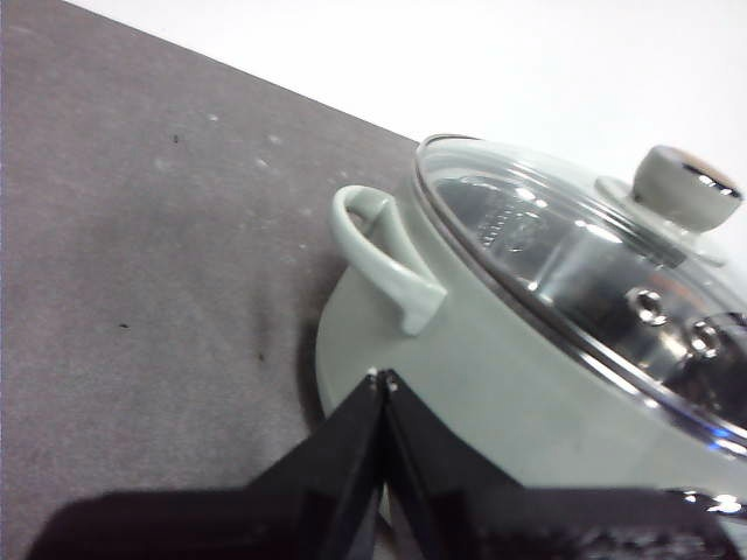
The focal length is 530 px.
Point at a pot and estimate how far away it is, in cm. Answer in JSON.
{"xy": [572, 349], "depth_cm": 17.6}
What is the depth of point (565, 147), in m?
0.895
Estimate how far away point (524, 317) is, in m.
0.185
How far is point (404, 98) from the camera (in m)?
0.790
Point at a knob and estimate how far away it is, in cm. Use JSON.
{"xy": [675, 183], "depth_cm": 23.9}
